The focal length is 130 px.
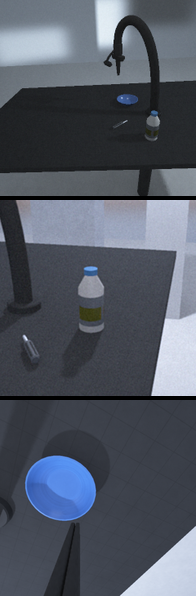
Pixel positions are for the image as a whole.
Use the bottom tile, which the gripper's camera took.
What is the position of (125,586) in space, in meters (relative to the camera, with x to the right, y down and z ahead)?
(0.095, 0.321, 0.473)

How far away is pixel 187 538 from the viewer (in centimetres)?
149.2

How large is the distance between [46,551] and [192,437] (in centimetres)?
45.3

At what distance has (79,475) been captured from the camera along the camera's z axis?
270 mm

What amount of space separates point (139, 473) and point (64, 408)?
0.624ft

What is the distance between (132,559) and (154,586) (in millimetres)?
1947

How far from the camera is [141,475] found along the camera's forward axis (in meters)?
0.287

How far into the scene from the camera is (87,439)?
24.8 cm

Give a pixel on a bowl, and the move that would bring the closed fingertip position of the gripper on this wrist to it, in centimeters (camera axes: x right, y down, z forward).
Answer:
(60, 487), offset (-7.0, -4.7, 19.1)

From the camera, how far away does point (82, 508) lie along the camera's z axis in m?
0.287

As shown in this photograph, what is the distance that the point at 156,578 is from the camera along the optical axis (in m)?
1.802

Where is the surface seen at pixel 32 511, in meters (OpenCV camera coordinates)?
(-0.168, 0.035, 0.314)

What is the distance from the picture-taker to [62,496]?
0.968 ft

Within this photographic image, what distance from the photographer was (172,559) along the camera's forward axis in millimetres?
1640
